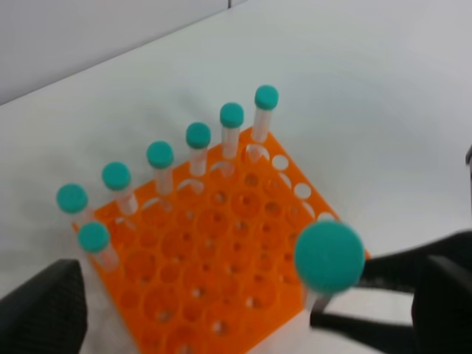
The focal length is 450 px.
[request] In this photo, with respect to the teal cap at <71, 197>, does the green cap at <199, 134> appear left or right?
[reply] Right.
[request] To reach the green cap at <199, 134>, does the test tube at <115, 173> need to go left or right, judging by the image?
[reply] Right.
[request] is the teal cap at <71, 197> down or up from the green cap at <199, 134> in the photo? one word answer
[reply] Down.
